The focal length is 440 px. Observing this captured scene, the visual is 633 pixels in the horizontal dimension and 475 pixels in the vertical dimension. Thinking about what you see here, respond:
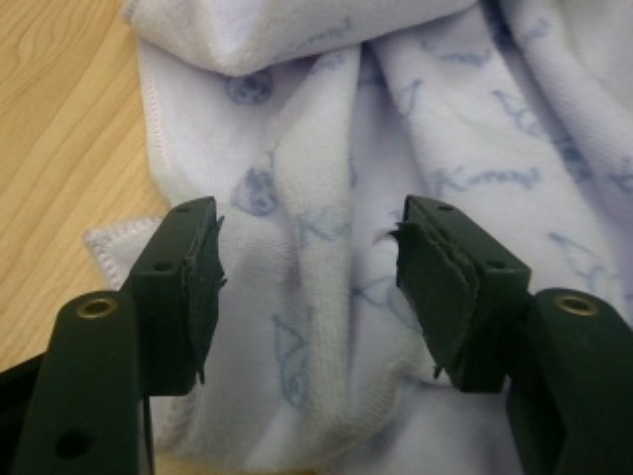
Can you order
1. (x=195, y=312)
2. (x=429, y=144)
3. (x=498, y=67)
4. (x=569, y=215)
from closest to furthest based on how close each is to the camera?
1. (x=195, y=312)
2. (x=569, y=215)
3. (x=429, y=144)
4. (x=498, y=67)

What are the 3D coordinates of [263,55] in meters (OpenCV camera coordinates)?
(-0.017, -0.058, 0.138)

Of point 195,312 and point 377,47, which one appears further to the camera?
point 377,47

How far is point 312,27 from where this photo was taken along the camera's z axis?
0.132m

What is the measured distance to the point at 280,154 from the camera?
0.117m

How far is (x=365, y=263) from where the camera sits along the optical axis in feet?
0.374

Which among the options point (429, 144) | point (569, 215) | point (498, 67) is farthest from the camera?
point (498, 67)

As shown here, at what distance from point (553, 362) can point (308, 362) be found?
2.01 inches

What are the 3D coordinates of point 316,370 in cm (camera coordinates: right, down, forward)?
(0.0, 2.9, 9.6)

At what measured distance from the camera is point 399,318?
0.104 metres

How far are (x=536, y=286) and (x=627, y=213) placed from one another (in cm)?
5.4

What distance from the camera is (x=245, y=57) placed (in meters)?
0.140

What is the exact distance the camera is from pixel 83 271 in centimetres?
14.0

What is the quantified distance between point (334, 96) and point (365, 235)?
0.042 meters

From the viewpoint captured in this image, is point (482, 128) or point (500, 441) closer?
point (500, 441)

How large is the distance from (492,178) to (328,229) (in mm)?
44

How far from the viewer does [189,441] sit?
0.098 metres

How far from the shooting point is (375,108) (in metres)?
0.150

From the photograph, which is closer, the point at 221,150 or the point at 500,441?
the point at 500,441

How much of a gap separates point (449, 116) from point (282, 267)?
0.065 metres

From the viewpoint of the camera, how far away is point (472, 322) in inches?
3.02

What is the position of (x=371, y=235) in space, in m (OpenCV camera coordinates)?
(0.015, -0.001, 0.122)
